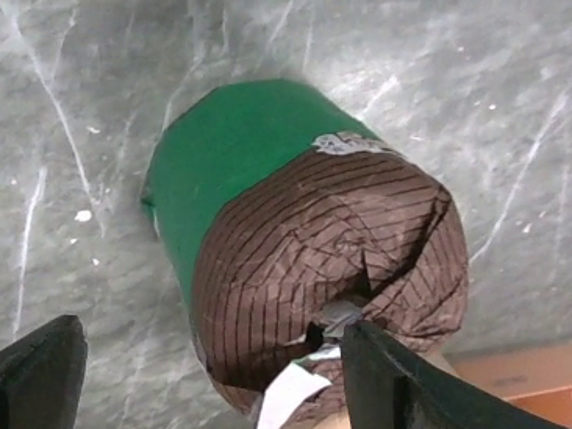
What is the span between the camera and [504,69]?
352 millimetres

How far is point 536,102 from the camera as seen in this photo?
371 millimetres

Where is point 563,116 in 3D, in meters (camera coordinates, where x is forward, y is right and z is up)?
(0.384, 0.165, 0.058)

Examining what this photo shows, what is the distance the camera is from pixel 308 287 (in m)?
0.210

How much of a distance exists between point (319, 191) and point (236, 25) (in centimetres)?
11.5

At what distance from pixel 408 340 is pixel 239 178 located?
91 millimetres

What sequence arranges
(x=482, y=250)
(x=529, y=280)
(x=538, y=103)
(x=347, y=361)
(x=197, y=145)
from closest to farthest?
(x=347, y=361) → (x=197, y=145) → (x=538, y=103) → (x=482, y=250) → (x=529, y=280)

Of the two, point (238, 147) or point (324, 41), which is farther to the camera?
point (324, 41)

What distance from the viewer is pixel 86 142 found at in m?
0.289

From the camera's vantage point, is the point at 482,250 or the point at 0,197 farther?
the point at 482,250

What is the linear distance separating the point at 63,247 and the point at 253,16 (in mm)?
149

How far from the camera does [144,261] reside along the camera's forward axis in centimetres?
33.2

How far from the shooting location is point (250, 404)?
0.739 feet

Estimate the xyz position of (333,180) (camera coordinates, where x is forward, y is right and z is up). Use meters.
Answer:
(0.214, 0.016, 0.012)

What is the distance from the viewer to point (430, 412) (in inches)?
3.51

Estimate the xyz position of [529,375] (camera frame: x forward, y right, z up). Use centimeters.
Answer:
(46.8, 18.2, -12.1)

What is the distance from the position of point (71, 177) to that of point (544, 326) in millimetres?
374

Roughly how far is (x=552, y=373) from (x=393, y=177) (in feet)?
1.086

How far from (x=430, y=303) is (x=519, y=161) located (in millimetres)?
192

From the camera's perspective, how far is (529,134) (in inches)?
15.02

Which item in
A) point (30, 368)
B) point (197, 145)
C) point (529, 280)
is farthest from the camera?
point (529, 280)

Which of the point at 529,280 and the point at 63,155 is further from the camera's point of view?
the point at 529,280

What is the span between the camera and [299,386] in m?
0.211
